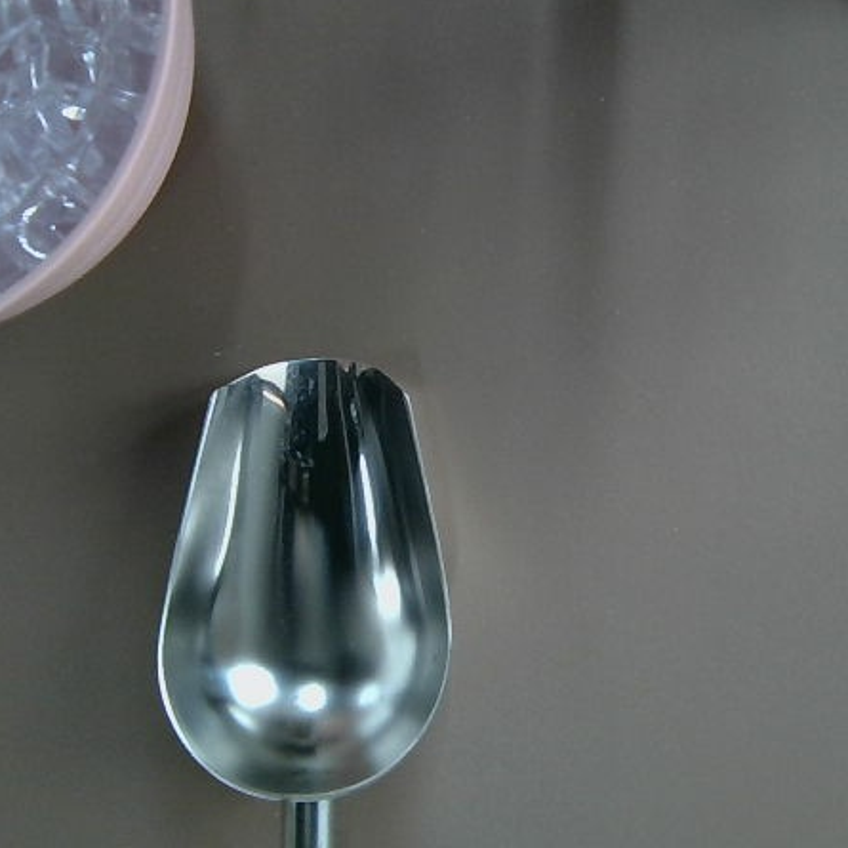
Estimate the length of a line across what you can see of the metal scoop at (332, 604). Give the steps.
True size ≈ 9.6 cm
Endpoints: (164, 604), (446, 604)
Size in pixels = 446 − 164 = 282 px
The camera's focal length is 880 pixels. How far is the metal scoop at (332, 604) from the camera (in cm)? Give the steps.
Depth = focal length × true size ÷ size in pixels = 880 × 9.6 ÷ 282 = 30.0 cm
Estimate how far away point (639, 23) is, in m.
0.33
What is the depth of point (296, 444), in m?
0.32
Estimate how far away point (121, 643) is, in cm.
33.0
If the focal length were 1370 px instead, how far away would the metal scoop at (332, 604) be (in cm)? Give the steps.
Depth = focal length × true size ÷ size in pixels = 1370 × 9.6 ÷ 282 = 46.6 cm
